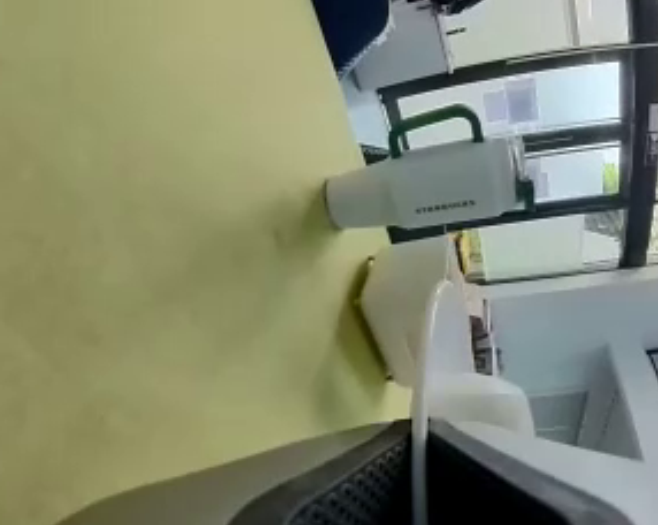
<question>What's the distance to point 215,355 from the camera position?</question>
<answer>Maybe 0.255 meters.</answer>
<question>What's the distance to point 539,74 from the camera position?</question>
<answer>Maybe 2.577 meters.</answer>
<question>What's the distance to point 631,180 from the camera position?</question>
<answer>Maybe 2.734 meters.</answer>
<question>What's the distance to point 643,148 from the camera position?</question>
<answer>Maybe 2.503 meters.</answer>
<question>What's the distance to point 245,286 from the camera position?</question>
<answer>Maybe 0.295 meters.</answer>
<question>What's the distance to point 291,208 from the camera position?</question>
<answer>Maybe 0.367 meters.</answer>
